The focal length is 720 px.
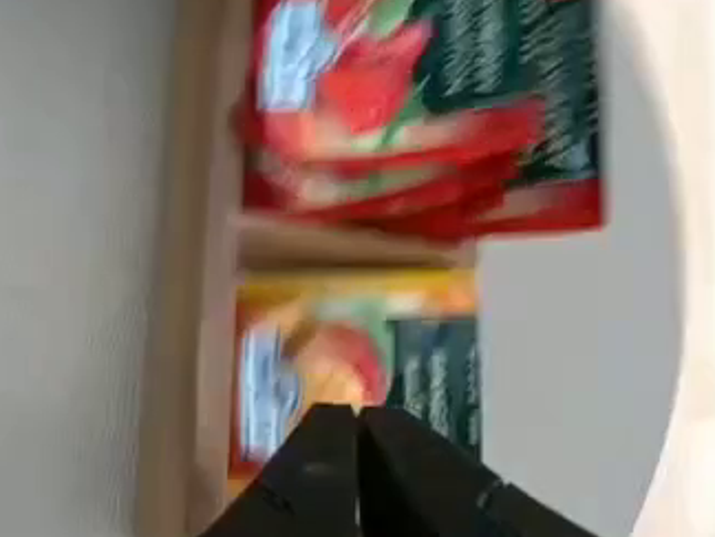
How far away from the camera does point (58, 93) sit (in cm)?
19.2

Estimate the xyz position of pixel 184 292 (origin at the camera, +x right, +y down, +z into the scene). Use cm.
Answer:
(-5.0, 0.7, 20.2)

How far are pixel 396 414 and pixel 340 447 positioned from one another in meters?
0.01

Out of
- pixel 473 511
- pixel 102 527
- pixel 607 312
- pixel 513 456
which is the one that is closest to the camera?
pixel 473 511

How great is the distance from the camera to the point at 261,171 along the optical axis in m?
0.17

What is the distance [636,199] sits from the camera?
1.019ft

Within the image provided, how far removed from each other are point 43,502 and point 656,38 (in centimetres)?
31.2

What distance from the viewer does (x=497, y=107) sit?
0.519 ft

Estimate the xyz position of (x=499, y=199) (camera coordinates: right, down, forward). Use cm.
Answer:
(3.1, -1.5, 16.1)

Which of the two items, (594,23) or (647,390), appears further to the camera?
(647,390)

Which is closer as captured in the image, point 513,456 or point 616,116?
point 513,456

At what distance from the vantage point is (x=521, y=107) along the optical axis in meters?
0.16

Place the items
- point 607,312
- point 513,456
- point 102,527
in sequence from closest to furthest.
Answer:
point 102,527
point 513,456
point 607,312

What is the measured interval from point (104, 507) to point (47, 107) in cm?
11.0

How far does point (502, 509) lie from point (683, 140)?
304 mm

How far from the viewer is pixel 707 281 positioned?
326 millimetres

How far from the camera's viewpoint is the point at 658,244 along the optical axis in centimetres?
31.3

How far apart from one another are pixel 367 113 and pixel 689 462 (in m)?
0.22

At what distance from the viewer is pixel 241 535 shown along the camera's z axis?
0.06 m

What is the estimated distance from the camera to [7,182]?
181 millimetres

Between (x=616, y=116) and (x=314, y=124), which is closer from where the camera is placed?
(x=314, y=124)

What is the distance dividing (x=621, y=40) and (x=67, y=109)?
9.38 inches

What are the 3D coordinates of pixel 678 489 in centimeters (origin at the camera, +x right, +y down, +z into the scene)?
(12.8, 8.9, 29.6)
